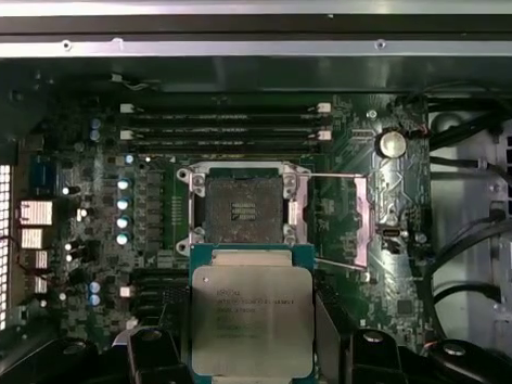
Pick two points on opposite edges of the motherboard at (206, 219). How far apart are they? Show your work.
Real size ~ 30.0 cm
Edge pixels: (21, 218), (430, 221)
Size in the image = sqrt((430 - 21)**2 + (221 - 218)**2) = 409 px
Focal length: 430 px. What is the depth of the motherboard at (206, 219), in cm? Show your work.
Depth = focal length * real size / size in the image = 430 * 30.0 / 409 = 31.5 cm
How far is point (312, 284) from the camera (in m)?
0.151
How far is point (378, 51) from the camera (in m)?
0.185
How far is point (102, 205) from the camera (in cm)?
33.2
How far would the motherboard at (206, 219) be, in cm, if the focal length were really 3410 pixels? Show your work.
Depth = focal length * real size / size in the image = 3410 * 30.0 / 409 = 250.1 cm
